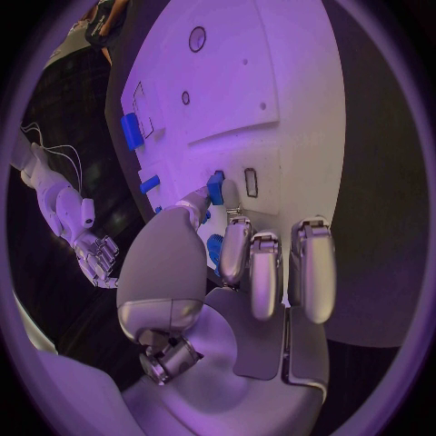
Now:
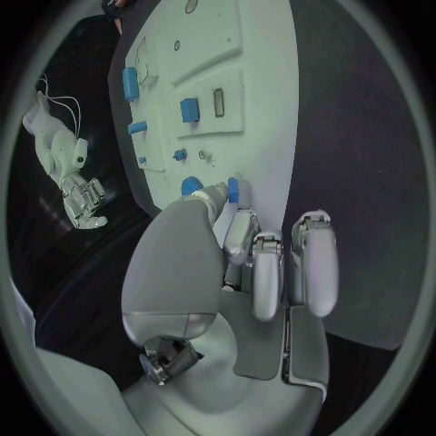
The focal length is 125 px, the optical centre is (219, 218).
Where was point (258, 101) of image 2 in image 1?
[296, 186]
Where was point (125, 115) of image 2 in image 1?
[132, 160]
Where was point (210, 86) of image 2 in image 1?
[239, 162]
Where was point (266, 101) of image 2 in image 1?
[305, 187]
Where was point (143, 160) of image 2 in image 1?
[160, 209]
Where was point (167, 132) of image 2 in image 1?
[185, 190]
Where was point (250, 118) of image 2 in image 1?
[286, 201]
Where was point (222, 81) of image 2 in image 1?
[255, 161]
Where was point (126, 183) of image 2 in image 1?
[137, 210]
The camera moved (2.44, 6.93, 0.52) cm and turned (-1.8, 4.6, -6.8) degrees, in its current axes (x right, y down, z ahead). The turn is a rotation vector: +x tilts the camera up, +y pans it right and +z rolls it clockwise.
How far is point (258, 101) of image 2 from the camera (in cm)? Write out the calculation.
Same point in image 1: (296, 186)
Lens distortion: too large to triangulate
Depth by eye ≈ 9.3 cm
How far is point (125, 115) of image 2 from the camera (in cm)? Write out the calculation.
Same point in image 1: (132, 160)
Lens distortion: too large to triangulate
Depth by eye ≈ 27.0 cm
